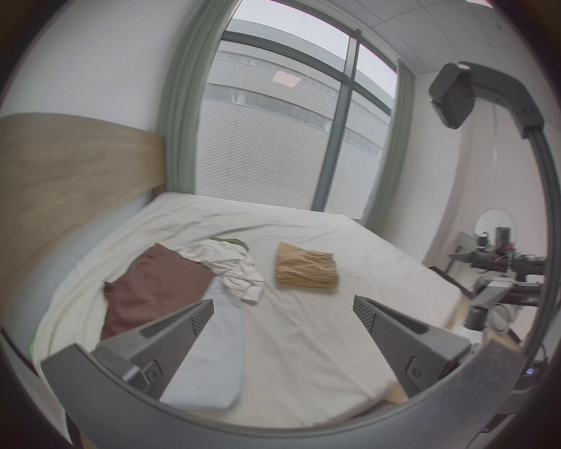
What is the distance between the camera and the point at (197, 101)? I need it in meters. 0.887 meters
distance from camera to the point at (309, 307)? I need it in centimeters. 43.0 centimeters
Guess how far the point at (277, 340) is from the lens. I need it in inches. 12.1 inches
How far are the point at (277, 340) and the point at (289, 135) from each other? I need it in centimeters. 159.8 centimeters
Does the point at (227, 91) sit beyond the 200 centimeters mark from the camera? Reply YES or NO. NO
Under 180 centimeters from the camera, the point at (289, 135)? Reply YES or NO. YES
